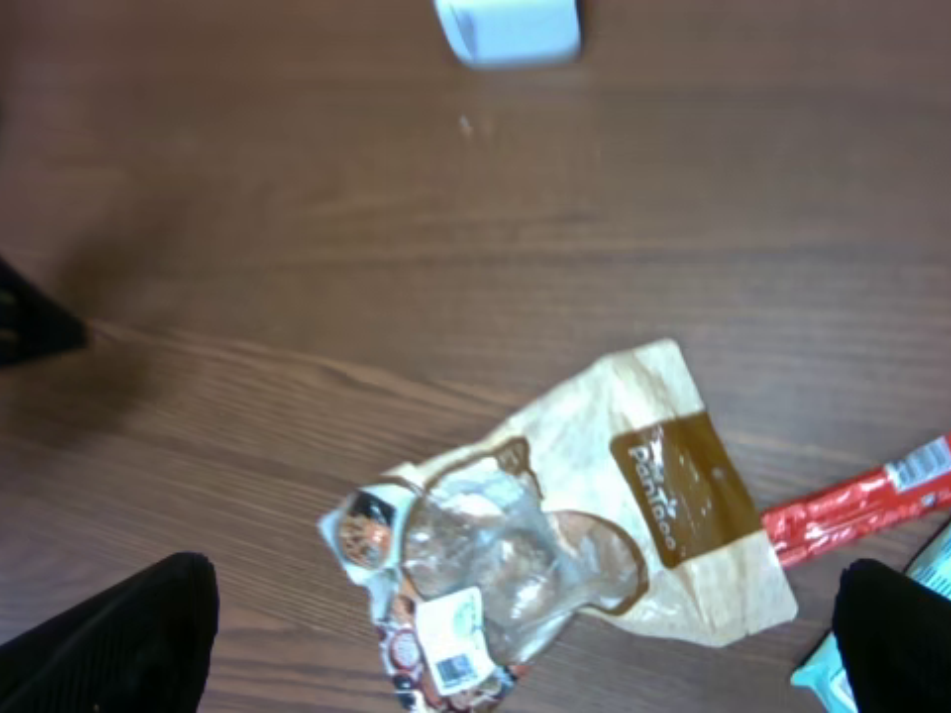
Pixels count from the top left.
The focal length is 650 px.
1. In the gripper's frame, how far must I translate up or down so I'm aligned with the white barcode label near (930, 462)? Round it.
4 in down.
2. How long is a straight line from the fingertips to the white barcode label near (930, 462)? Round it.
12 in.
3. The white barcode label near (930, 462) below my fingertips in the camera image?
No.
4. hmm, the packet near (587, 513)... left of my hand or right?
Right.
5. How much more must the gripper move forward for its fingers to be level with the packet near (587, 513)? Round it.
8 in.
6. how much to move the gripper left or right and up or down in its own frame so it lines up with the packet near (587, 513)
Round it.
1 in right, then 6 in down.
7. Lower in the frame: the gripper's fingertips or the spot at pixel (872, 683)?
The spot at pixel (872, 683).
